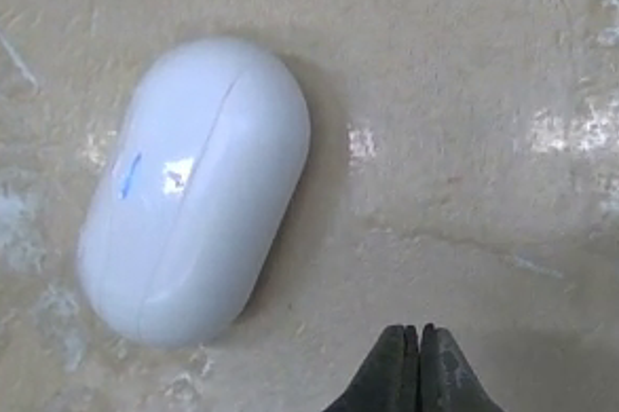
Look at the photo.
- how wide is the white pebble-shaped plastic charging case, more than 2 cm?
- yes
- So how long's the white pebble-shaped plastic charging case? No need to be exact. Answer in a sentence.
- My estimate is 6 cm.
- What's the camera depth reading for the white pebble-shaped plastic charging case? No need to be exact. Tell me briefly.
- 16 cm.
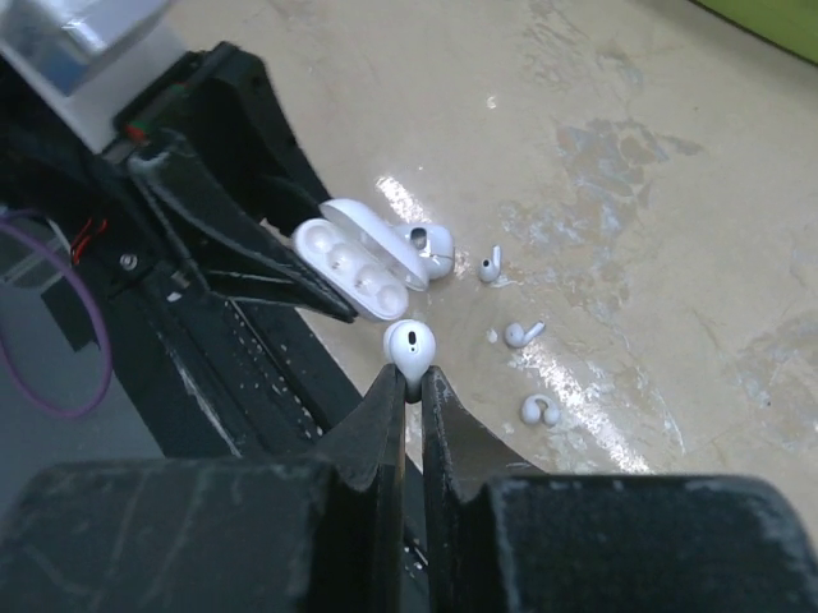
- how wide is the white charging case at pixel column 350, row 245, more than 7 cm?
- no
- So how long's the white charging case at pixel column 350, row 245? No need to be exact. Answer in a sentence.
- My estimate is 6 cm.
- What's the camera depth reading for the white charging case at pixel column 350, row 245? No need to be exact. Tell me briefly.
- 25 cm.
